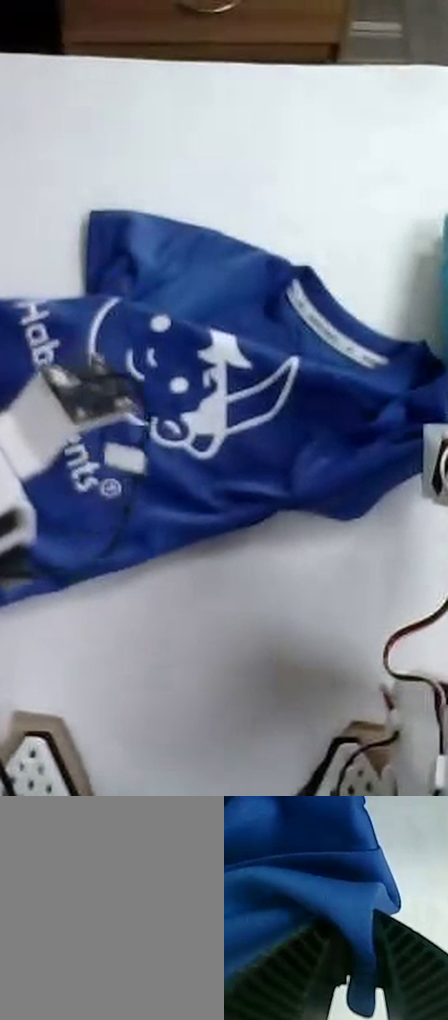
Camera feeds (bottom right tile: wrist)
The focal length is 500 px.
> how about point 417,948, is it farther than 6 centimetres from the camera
yes
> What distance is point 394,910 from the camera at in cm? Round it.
16 centimetres
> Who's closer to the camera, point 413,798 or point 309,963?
point 309,963
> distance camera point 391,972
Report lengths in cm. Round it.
11 centimetres
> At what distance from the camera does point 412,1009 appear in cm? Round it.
10 centimetres
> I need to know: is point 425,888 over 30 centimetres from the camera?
no
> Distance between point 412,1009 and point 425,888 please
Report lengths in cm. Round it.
8 centimetres
